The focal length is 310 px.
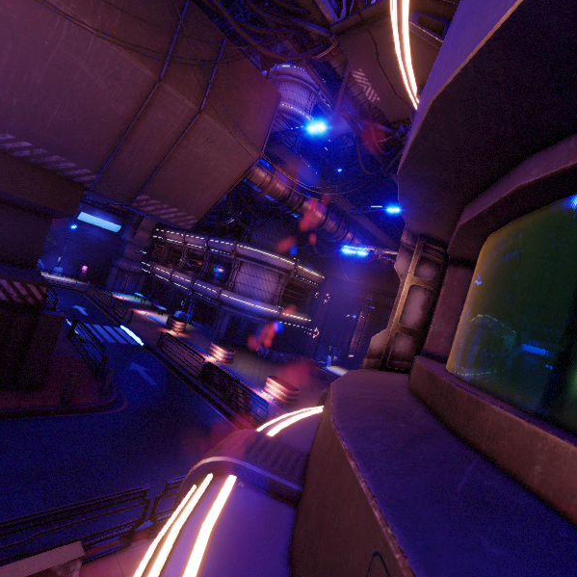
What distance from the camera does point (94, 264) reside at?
3815 centimetres

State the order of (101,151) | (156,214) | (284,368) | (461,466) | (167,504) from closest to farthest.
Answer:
(461,466) < (167,504) < (101,151) < (156,214) < (284,368)

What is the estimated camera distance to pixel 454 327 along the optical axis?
117 inches

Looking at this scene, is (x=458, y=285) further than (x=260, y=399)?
No

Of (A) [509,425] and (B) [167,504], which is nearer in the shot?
(A) [509,425]

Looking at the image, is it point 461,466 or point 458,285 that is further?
point 458,285

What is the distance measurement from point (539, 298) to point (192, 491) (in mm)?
2166

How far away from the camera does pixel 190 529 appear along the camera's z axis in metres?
1.48

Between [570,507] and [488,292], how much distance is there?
124cm

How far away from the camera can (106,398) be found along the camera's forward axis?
11919mm

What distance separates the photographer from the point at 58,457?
8437 millimetres

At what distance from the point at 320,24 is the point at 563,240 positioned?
37.5 ft

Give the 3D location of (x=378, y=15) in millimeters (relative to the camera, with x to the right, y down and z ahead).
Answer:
(2052, -6256, 6964)

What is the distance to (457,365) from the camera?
2.06 metres

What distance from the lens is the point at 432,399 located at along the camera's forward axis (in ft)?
5.77

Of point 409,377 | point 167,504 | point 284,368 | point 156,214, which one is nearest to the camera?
point 409,377

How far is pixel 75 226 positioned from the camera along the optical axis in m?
34.3

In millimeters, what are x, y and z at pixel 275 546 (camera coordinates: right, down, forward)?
(-61, 1250, 1518)

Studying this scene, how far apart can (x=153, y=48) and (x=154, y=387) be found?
524 inches

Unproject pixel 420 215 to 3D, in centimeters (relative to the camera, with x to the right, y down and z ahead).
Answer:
(124, -69, 289)

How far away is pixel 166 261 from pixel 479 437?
41.2 m

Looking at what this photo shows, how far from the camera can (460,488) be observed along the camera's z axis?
1.03m

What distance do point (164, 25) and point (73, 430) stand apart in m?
12.6
